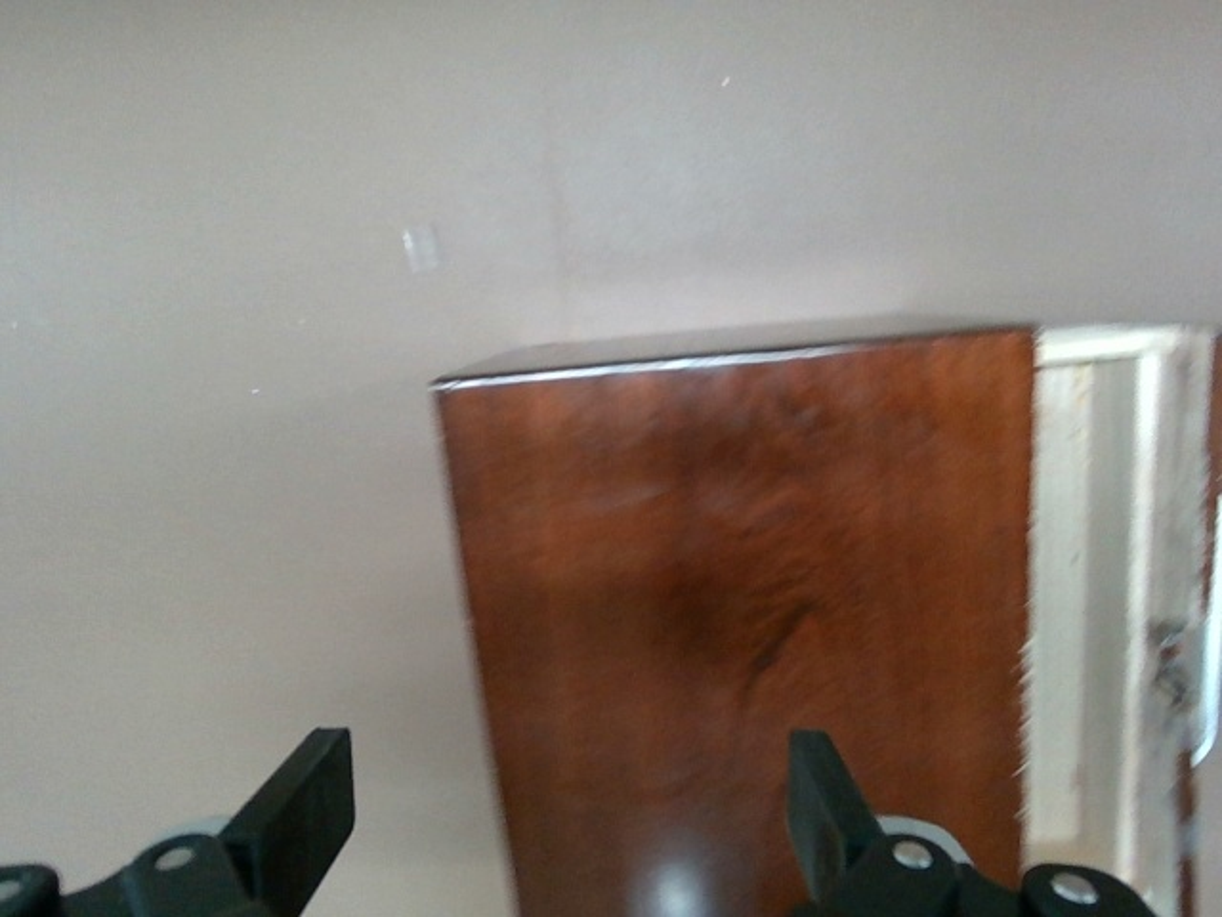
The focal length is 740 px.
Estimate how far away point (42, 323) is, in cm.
54.0
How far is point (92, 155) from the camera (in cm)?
51.3
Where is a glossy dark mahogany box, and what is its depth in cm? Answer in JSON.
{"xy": [739, 539], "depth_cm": 32.9}
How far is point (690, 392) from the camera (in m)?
0.316
